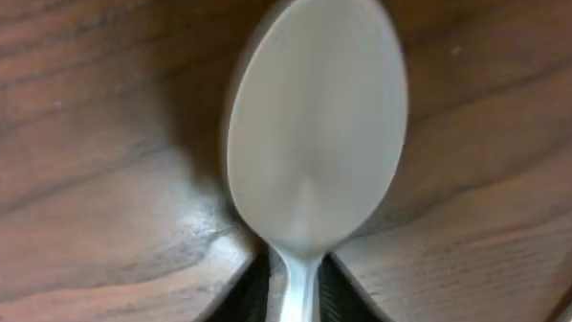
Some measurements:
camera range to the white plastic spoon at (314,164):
0.077m
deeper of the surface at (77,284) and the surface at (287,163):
the surface at (77,284)
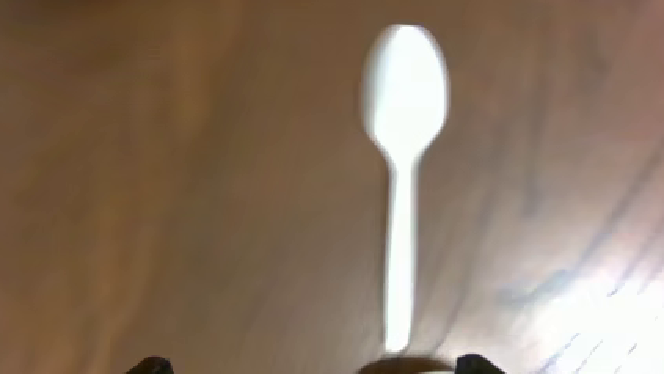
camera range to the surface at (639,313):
0.278m
